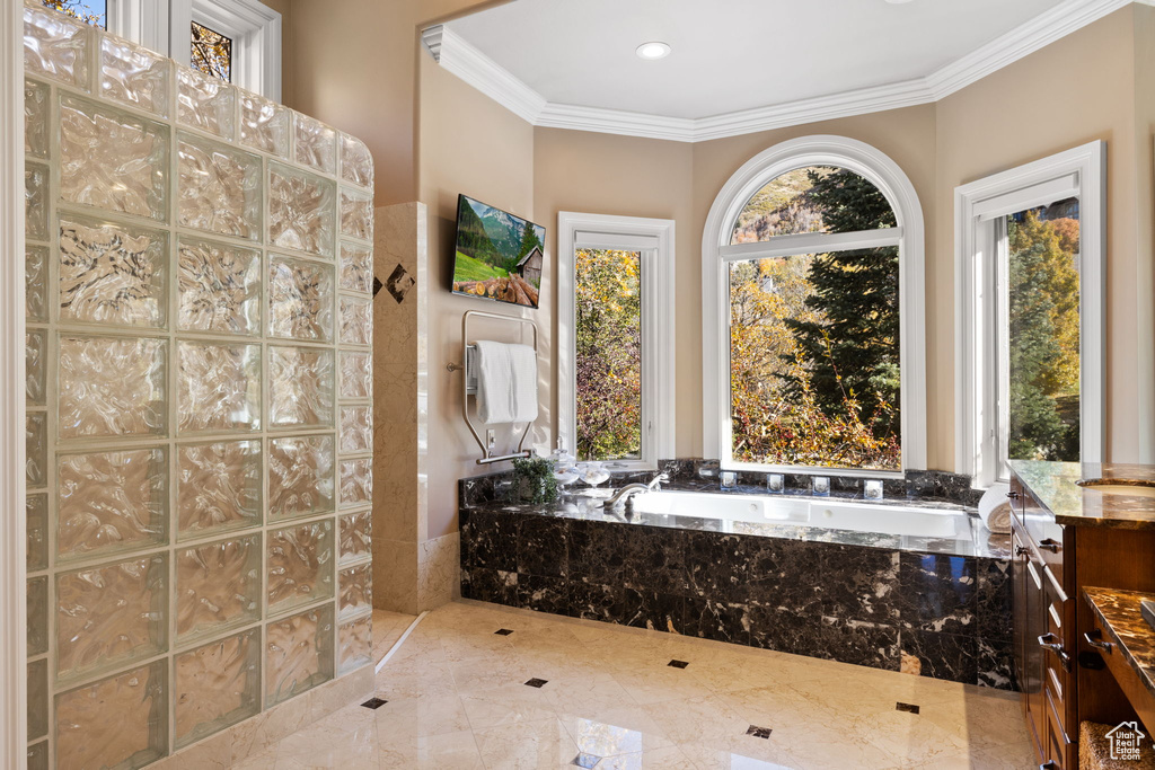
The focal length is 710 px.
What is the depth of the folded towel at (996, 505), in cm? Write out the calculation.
Edge pixels: (995, 482), (997, 533)
Physical size ≈ 20.4 cm
Size in the image = √((997 - 995)² + (533 - 482)²) = 51 px
Distance = focal length · physical size / size in the image = 710 · 20.4 / 51 = 284.0 cm
